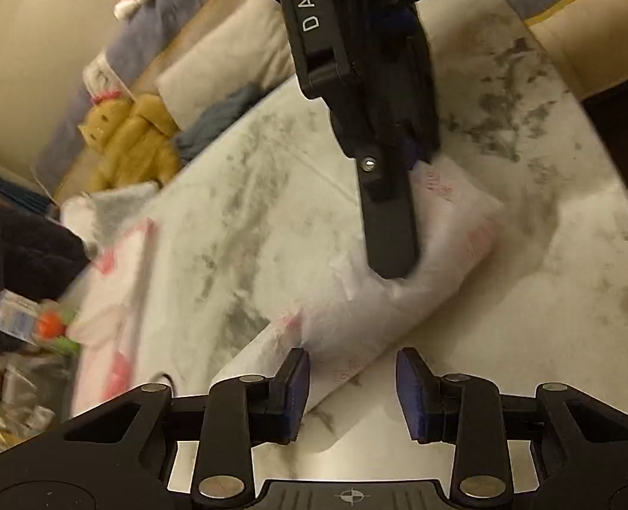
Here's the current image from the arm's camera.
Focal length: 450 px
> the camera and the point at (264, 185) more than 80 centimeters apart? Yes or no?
no
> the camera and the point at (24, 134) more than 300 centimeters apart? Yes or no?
no
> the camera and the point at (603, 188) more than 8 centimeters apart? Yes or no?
yes
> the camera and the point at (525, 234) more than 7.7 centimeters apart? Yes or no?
yes
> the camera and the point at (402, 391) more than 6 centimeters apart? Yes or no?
yes
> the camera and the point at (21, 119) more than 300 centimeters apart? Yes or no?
no
